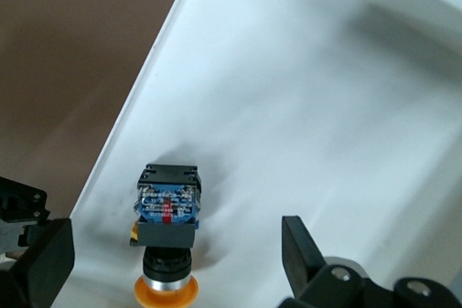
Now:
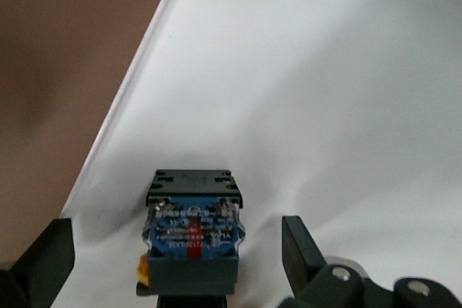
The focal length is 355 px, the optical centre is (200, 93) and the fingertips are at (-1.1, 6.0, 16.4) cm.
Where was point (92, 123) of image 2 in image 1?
[102, 130]
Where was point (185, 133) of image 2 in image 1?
[166, 140]
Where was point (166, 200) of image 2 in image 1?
[149, 186]
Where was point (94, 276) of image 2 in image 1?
[104, 233]
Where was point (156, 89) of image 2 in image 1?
[147, 110]
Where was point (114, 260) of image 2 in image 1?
[118, 222]
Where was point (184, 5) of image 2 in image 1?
[166, 54]
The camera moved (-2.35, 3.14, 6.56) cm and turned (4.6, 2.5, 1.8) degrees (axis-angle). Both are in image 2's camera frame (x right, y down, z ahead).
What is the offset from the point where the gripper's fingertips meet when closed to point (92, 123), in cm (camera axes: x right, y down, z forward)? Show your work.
Match in image 1: (102, 130)
Lens distortion: small
Corrected for the turn = (102, 130) rotated by (-4.6, -2.5, -1.8) degrees = (86, 163)
Disparity in y = 163 − 123 = 40 px
Pixels from centre = 163 − 93 = 70 px
Depth = (focal length × move down − pixels from centre × move ahead) / disparity = (355 × 3.14 − 70 × 6.56) / 40 = (1114.7 − 459.2) / 40 = 655.5 / 40 = 16.4 cm
Right of the camera = (x − centre x) × depth / focal length = (92 − 200) × 16.4 / 355 = -5.0 cm
Down from the camera = (y − centre y) × depth / focal length = (123 − 93) × 16.4 / 355 = 1.4 cm
From the fingertips = (right, down, depth) − fingertips = (-5.0, 1.4, 16.4) − (-1.1, 6.0, 16.4) = (-3.9, -4.6, 0.0) cm
Would the fingertips close on that exact spot? no
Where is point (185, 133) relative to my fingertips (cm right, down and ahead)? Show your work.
Match in image 1: (166, 140)
Lens distortion: small
Corrected for the turn = (166, 140) rotated by (-4.6, -2.5, -1.8) degrees = (152, 171)
Disparity in y = 171 − 133 = 38 px
Pixels from centre = 171 − 93 = 78 px
Depth = (focal length × move down − pixels from centre × move ahead) / disparity = (355 × 3.14 − 78 × 6.56) / 38 = (1114.7 − 511.68) / 38 = 603.02 / 38 = 15.9 cm
Right of the camera = (x − centre x) × depth / focal length = (185 − 200) × 15.9 / 355 = -0.7 cm
Down from the camera = (y − centre y) × depth / focal length = (133 − 93) × 15.9 / 355 = 1.8 cm
From the fingertips = (right, down, depth) − fingertips = (-0.7, 1.8, 15.9) − (-1.1, 6.0, 16.4) = (0.4, -4.2, -0.5) cm
Would the fingertips close on that exact spot? no
